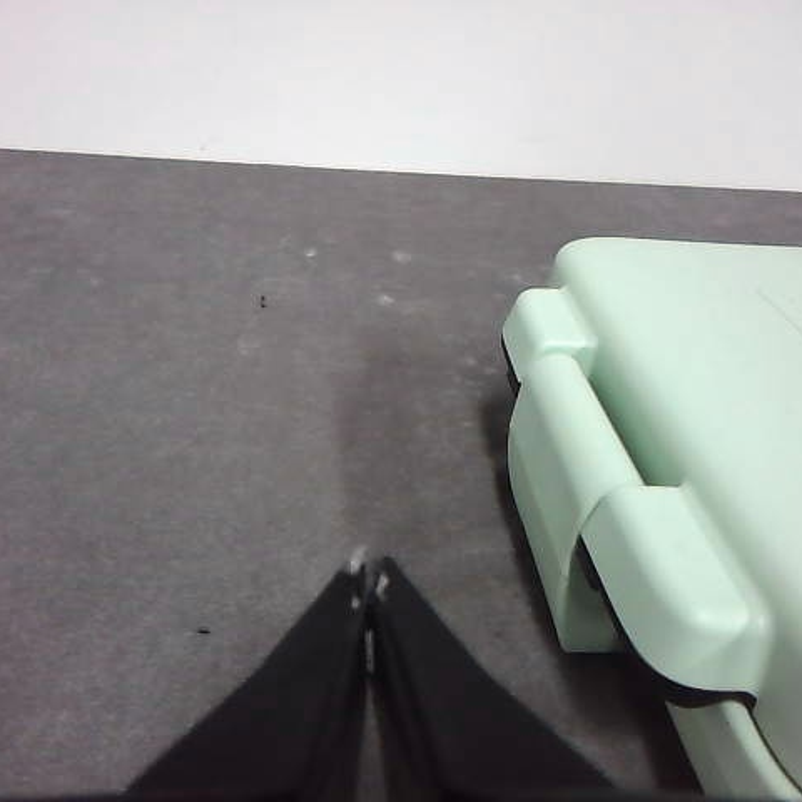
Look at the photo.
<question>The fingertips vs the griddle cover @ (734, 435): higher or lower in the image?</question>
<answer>Lower.</answer>
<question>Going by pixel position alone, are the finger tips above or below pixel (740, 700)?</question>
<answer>Above.</answer>
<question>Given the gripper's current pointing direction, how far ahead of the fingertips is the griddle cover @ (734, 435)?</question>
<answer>9.4 centimetres.</answer>
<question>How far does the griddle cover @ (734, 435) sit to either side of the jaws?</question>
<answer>10.2 centimetres right.</answer>
